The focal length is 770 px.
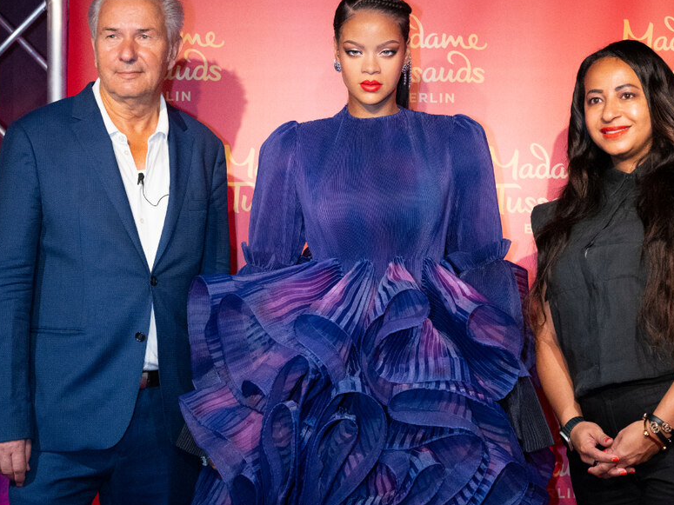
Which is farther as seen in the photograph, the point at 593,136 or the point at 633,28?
the point at 633,28

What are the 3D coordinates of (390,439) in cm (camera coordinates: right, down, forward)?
(12, 42, 174)

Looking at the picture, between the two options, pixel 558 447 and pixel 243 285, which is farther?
pixel 558 447

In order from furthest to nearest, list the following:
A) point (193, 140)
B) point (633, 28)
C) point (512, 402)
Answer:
point (633, 28) > point (193, 140) > point (512, 402)

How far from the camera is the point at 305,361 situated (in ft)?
5.88

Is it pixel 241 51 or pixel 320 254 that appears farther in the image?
pixel 241 51

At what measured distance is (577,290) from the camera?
2.00 metres

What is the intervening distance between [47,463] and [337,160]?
43.4 inches

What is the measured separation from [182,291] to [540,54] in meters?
1.65

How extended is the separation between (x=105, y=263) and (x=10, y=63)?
1.51 metres

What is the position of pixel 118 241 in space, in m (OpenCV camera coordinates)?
(-0.57, -0.03, 2.04)

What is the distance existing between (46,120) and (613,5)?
206 cm

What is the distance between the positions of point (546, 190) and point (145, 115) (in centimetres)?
153

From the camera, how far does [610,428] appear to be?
1907 mm

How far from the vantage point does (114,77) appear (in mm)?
2118

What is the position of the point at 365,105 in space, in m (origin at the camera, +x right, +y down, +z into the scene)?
(0.08, -0.42, 2.21)

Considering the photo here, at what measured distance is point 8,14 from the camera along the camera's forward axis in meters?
3.11

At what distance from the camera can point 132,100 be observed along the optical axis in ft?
7.09

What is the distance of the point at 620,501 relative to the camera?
6.32 feet

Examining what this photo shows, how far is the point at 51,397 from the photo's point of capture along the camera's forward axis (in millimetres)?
2013

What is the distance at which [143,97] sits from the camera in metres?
2.17

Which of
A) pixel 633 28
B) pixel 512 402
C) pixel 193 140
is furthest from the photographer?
pixel 633 28

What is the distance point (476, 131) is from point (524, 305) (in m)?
0.51
